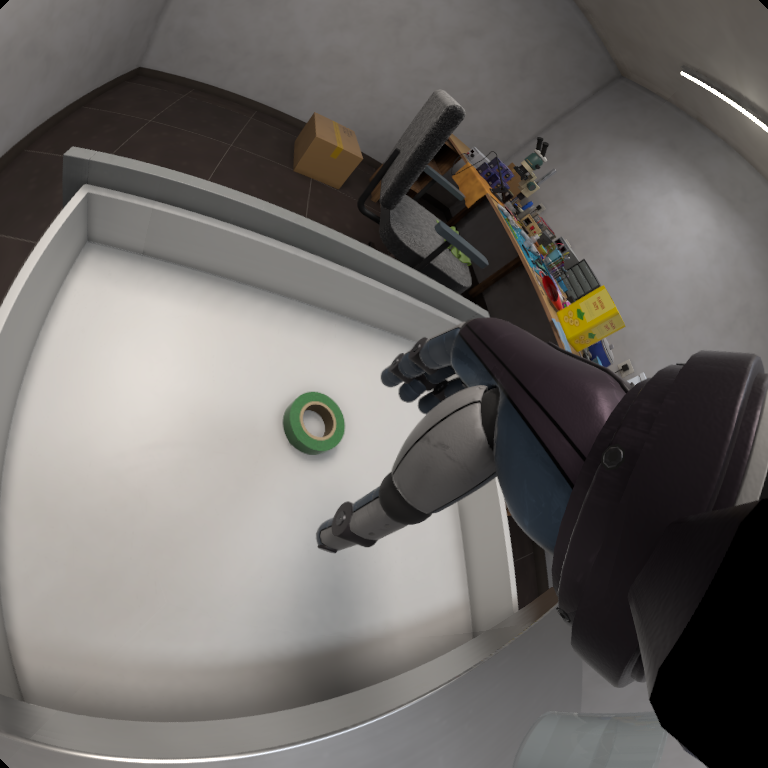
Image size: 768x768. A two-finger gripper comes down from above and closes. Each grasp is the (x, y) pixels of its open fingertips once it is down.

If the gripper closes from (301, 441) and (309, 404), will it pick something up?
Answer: No

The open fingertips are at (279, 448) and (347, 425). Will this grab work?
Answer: Yes

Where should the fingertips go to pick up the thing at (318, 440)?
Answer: [[289, 391], [334, 458]]

